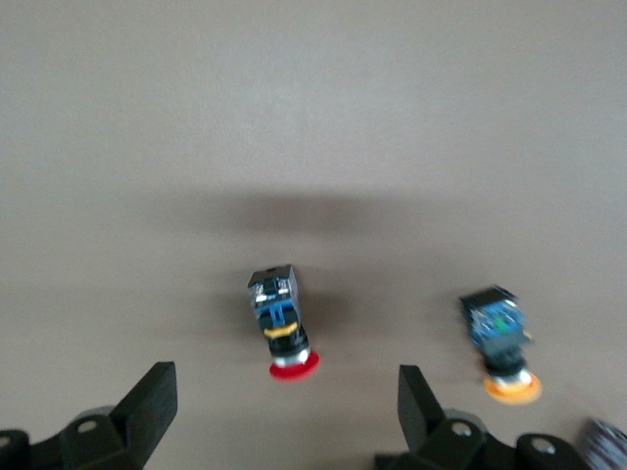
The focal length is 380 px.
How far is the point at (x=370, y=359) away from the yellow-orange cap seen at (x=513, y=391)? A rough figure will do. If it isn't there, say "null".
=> approximately 11 cm
